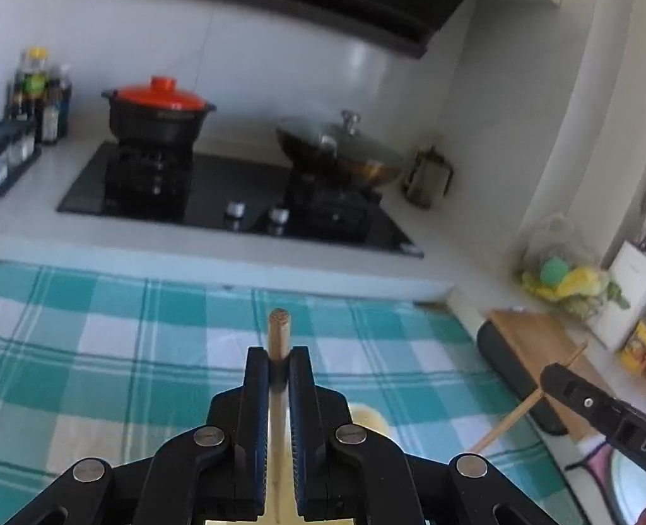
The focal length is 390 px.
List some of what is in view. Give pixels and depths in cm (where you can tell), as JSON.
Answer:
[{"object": "teal checked tablecloth", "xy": [101, 378], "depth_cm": 39.4}, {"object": "red lid", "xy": [160, 95], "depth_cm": 66.7}, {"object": "wooden chopstick", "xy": [278, 330]}, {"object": "lidded wok", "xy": [341, 150], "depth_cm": 77.1}, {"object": "knife block", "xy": [641, 271]}, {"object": "gas hob", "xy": [226, 202], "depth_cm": 76.9}]

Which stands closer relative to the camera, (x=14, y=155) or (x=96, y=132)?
(x=14, y=155)

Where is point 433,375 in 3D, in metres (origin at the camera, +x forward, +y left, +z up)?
(0.605, -0.185, -0.184)

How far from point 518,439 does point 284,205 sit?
658mm

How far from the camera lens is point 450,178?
1.15 metres

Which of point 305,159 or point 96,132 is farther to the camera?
point 96,132

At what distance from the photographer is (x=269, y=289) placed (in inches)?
25.71

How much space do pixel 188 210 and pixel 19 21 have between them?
2.156ft

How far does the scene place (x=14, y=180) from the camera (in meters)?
0.57

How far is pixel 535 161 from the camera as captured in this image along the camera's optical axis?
0.85 m

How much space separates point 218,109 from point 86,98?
0.38m

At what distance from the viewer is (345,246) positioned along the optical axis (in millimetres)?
775

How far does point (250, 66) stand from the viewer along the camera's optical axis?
961 mm

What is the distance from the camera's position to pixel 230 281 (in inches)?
24.45

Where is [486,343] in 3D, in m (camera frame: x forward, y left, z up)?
(0.676, -0.310, -0.150)

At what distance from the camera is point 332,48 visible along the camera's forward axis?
3.272ft

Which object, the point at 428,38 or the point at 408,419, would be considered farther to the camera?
the point at 428,38

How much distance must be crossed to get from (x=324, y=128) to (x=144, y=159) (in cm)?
40.3
